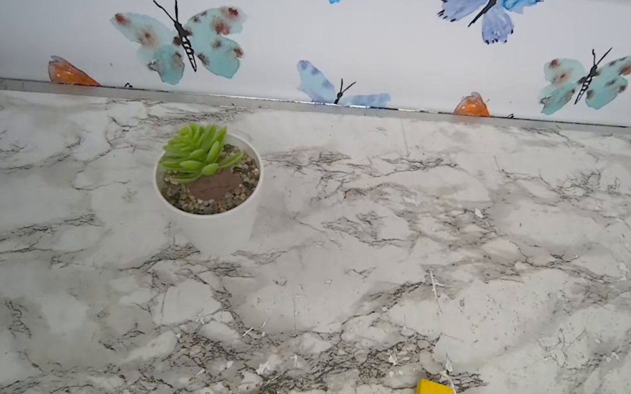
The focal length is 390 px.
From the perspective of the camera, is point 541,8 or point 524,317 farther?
point 541,8

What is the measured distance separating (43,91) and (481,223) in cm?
54.7

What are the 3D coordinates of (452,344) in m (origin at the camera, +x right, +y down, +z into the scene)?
(0.136, 0.136, 0.368)

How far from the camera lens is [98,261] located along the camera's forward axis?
1.253 ft

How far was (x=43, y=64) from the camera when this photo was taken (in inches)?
19.97

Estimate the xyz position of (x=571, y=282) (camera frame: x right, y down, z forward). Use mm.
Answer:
(289, 91, 417)

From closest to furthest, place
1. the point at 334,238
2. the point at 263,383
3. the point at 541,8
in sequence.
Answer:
the point at 263,383 → the point at 334,238 → the point at 541,8

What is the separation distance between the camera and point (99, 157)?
0.447 m

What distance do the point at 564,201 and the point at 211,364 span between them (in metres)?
0.455

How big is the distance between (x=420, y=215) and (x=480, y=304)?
112 mm

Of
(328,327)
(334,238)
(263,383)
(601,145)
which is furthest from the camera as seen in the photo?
(601,145)

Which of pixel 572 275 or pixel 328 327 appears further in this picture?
pixel 572 275

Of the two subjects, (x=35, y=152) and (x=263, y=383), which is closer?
(x=263, y=383)

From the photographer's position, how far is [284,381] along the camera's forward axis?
0.338m

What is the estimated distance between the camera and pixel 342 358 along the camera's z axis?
0.352m

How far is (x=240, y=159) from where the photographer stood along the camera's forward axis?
1.122 ft

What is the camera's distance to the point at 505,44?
0.498m

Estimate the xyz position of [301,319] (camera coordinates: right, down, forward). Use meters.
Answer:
(-0.012, 0.110, 0.369)

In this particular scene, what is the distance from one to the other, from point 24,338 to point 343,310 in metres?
0.276

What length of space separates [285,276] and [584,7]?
1.532 feet

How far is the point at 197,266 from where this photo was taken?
38.8 cm

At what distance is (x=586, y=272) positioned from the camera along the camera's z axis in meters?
0.427

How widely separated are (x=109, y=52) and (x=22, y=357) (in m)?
0.334
